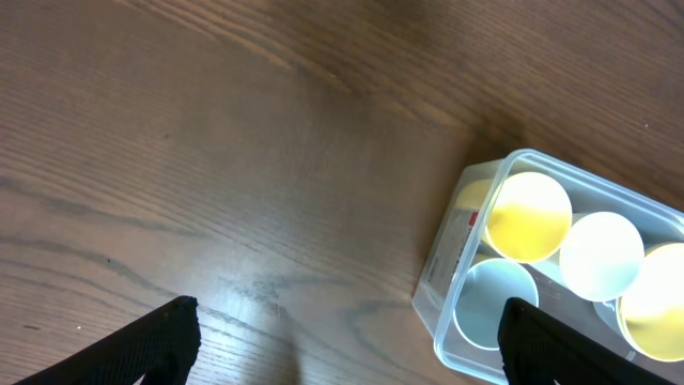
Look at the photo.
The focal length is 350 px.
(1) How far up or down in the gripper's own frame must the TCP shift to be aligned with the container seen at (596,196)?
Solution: Shift 65 millimetres down.
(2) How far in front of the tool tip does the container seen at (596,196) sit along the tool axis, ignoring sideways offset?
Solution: It's 203 millimetres.
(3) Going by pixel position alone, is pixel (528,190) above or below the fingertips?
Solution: In the frame, pixel (528,190) is above the fingertips.
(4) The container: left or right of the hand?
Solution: Should be right.
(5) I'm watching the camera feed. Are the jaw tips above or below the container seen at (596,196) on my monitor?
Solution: In the 2D image, the jaw tips are below the container seen at (596,196).
